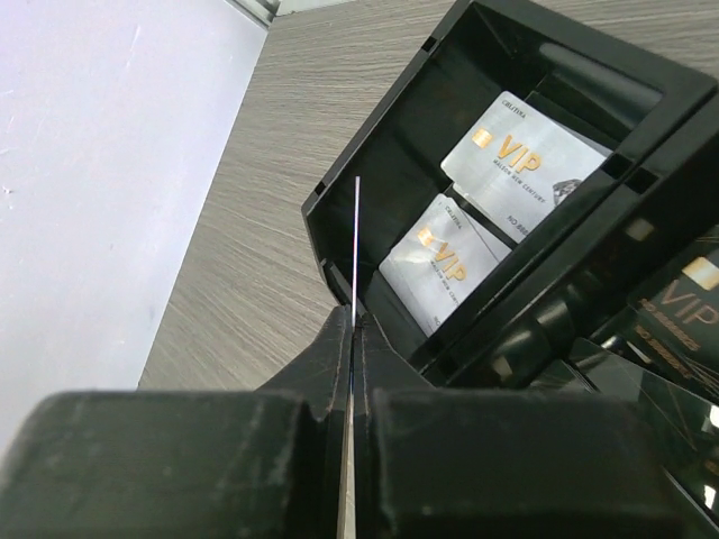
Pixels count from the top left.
Which is nearest the camera out of the point at [387, 104] and the point at [552, 316]?
The nearer to the camera, of the point at [387, 104] and the point at [552, 316], is the point at [552, 316].
Which sits closer to the camera, the point at [657, 84] or the point at [205, 63], in this frame?
Comparing the point at [657, 84] and the point at [205, 63], the smaller distance from the camera belongs to the point at [657, 84].
Checking: how far is the point at [132, 101] from the point at [657, 84]?
As the crow flies, the point at [132, 101] to the point at [657, 84] is 0.494 m.
Less than 0.09 m from the camera: is that where the point at [638, 383] is?
Nope.
How far is the point at [402, 157] from where the picture was taken?
Seen from the camera, the point at [402, 157] lies at a depth of 0.240 m.
Depth of the point at [132, 101] from the viewer?
The estimated depth of the point at [132, 101] from the camera is 0.472 m.
What's the spatial distance between the point at [205, 63] and the point at [552, 316]?
The straight-line distance between the point at [205, 63] and the point at [552, 316] is 0.503 m.
